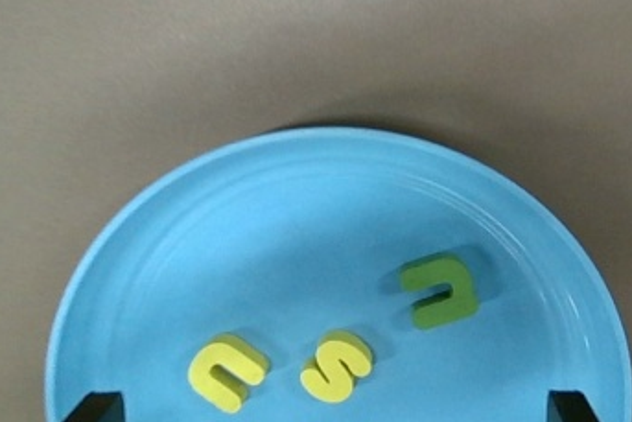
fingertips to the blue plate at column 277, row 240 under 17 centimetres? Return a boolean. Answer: true
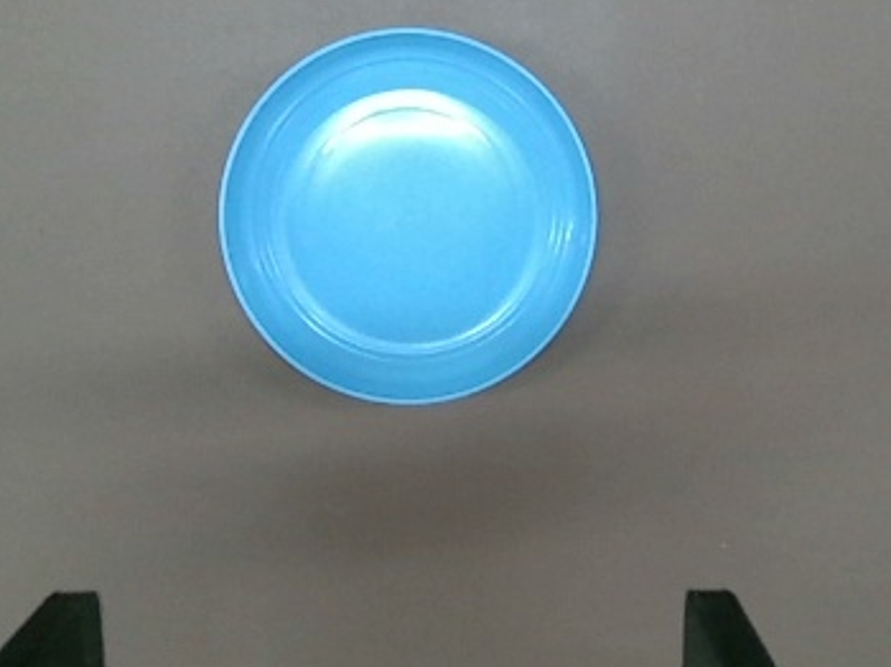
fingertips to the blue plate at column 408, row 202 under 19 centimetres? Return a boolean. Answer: false
